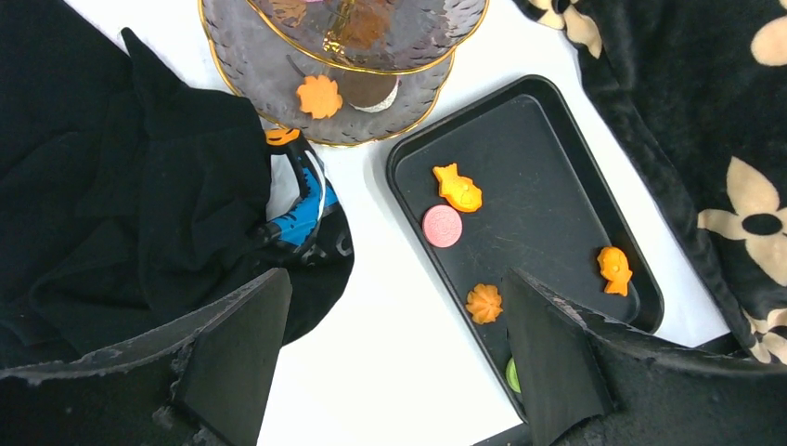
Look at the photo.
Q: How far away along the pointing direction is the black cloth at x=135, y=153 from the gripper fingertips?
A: Roughly 15.7 cm.
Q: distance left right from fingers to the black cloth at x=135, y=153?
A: About 20.1 cm to the left.
